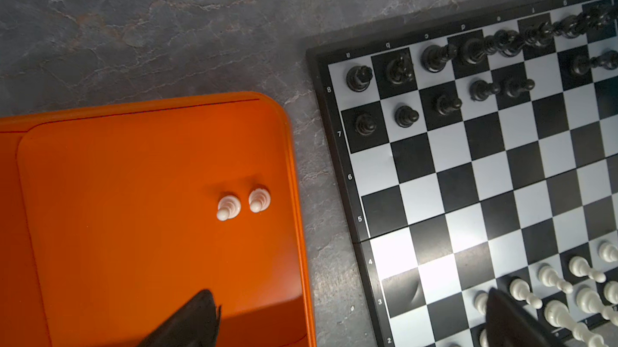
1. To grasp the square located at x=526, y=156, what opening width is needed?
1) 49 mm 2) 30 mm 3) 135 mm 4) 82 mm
2)
